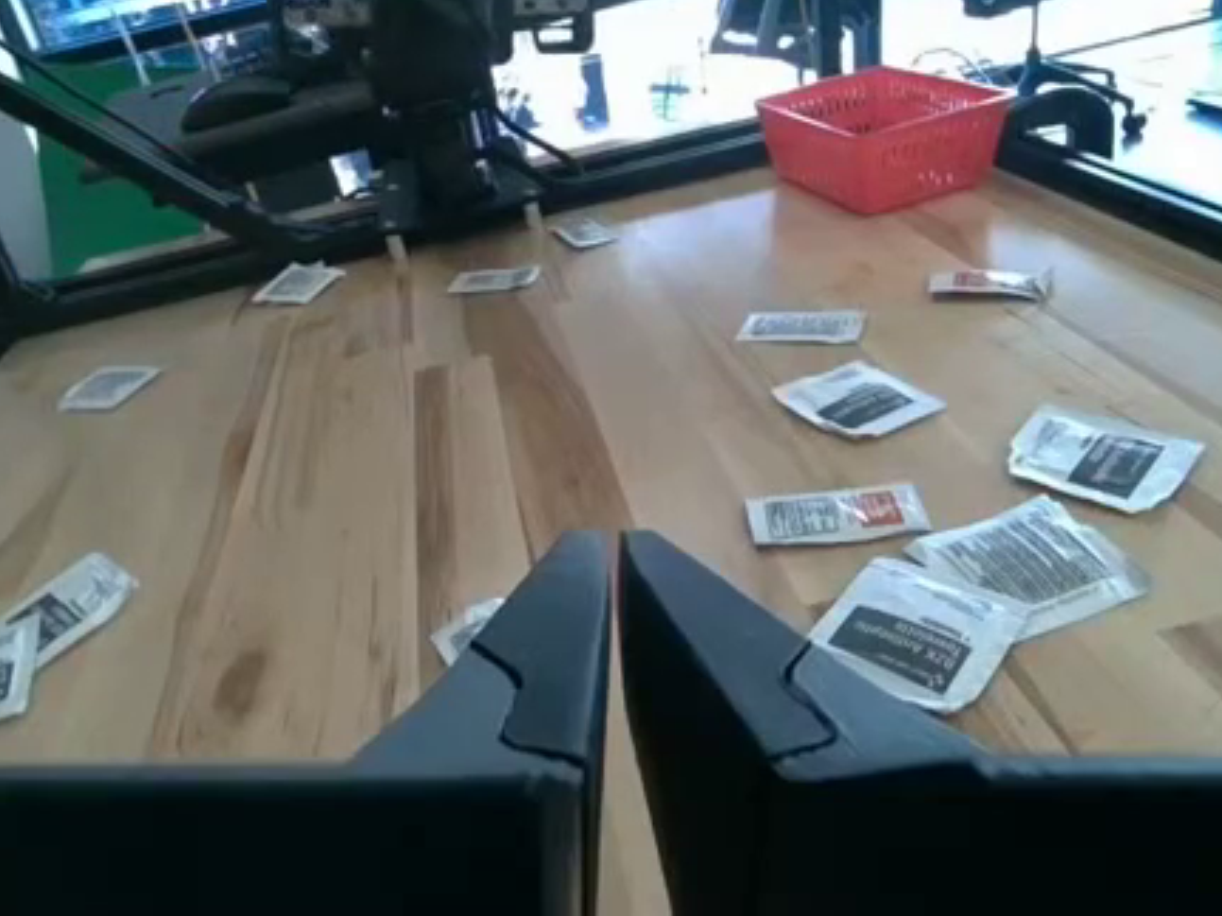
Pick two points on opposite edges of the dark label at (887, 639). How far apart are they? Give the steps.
Physical size ≈ 3.5 cm
Opposite edges: (845, 620), (956, 670)
Size in the image = √((956 − 845)² + (670 − 620)²) = 122 px
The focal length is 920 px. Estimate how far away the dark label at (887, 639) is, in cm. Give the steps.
Depth = focal length × physical size / size in the image = 920 × 3.5 / 122 = 26.4 cm
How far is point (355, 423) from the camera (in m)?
0.482
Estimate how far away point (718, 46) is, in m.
2.626
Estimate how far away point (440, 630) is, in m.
0.329
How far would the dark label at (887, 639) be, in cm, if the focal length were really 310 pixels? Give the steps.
Depth = focal length × physical size / size in the image = 310 × 3.5 / 122 = 8.9 cm
